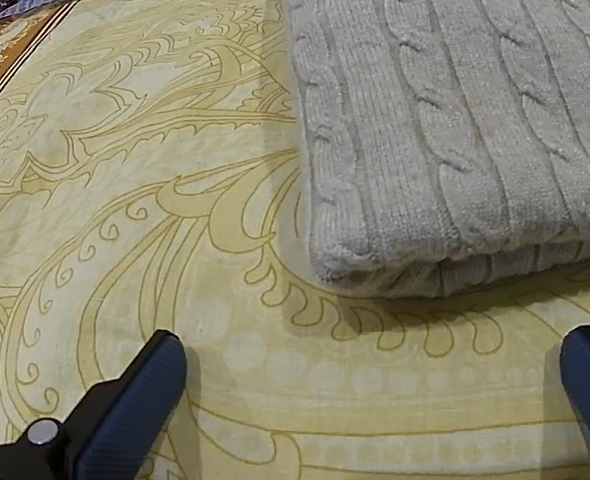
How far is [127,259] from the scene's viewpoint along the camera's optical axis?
13.9cm

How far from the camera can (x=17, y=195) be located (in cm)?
16.3

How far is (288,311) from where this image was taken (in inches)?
4.83

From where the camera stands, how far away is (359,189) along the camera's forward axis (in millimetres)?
96

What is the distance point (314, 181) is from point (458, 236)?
0.035m

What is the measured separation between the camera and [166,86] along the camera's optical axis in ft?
0.626

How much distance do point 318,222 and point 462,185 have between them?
0.032 m

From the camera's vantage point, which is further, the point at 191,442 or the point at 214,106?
the point at 214,106

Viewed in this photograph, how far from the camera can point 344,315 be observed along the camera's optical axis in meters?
0.120

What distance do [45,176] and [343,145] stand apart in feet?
0.446

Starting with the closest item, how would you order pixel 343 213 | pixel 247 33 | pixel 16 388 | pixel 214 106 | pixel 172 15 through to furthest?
1. pixel 343 213
2. pixel 16 388
3. pixel 214 106
4. pixel 247 33
5. pixel 172 15

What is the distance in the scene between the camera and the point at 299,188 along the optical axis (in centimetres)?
14.5

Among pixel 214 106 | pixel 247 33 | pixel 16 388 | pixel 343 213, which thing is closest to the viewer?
pixel 343 213

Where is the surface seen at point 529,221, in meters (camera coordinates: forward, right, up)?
(0.087, 0.050, 0.004)

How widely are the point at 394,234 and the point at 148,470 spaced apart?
0.282 ft

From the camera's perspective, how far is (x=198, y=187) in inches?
6.00

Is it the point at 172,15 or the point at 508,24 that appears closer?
the point at 508,24

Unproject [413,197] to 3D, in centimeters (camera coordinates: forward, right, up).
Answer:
(9.1, 2.4, 0.9)

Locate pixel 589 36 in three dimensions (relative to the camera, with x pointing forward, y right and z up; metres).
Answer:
(0.100, 0.084, 0.059)

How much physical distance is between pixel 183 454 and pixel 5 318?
8.1cm

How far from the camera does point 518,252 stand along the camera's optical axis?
3.98 inches

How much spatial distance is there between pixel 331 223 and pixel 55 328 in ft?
0.315
